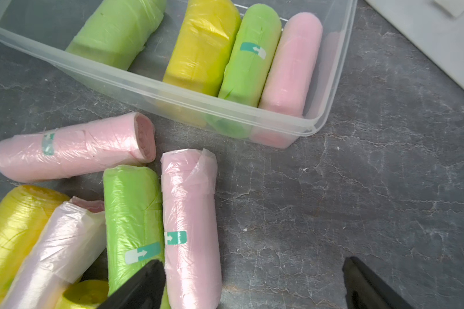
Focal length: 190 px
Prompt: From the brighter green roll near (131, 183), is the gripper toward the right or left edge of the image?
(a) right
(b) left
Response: (a)

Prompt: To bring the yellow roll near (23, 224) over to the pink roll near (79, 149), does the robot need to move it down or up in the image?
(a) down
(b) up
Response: (b)

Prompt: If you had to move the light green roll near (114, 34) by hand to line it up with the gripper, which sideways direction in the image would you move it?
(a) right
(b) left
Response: (a)

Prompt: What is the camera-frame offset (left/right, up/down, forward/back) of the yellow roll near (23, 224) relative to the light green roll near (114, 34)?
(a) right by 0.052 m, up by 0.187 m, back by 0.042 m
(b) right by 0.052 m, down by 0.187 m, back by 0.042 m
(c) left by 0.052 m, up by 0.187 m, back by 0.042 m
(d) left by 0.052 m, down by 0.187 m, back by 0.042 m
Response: (d)

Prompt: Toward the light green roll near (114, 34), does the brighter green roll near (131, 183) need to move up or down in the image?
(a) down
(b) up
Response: (b)

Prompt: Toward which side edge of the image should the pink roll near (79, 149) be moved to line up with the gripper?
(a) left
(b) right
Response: (b)

